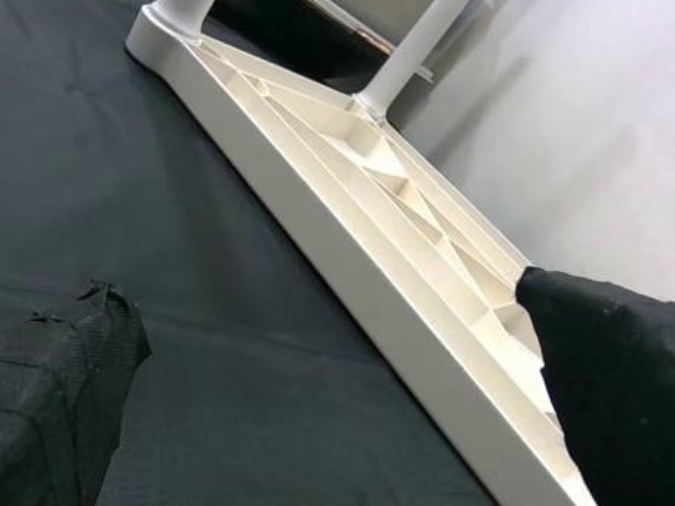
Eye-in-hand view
What's nearer the camera in this picture, the spot at pixel x=205, y=228 or the spot at pixel x=591, y=398? the spot at pixel x=591, y=398
Please determine how far apart the spot at pixel x=591, y=398 and the spot at pixel x=653, y=176 are. about 28.5 inches
What's the z-distance of the spot at pixel x=518, y=182 from the camera? about 32.9 inches
